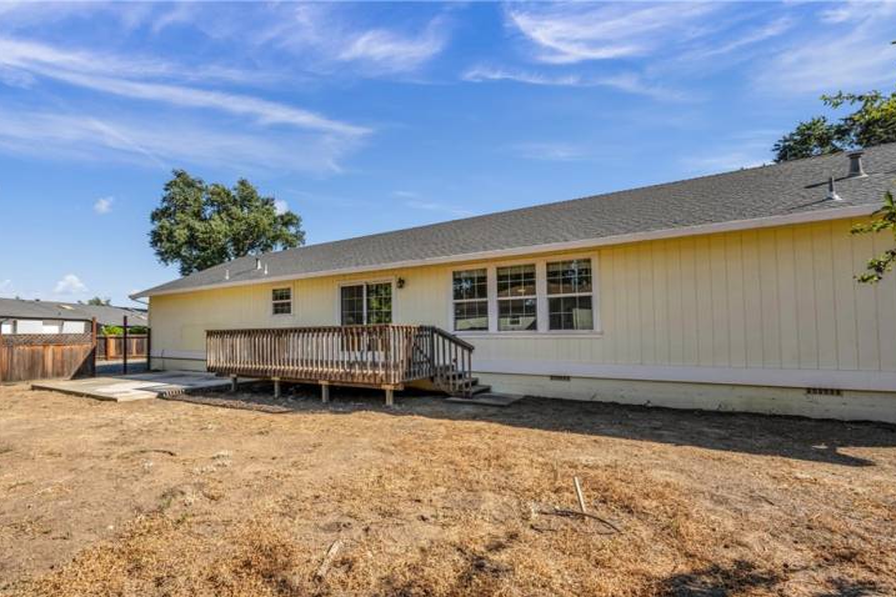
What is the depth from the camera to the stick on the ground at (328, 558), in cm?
264.4
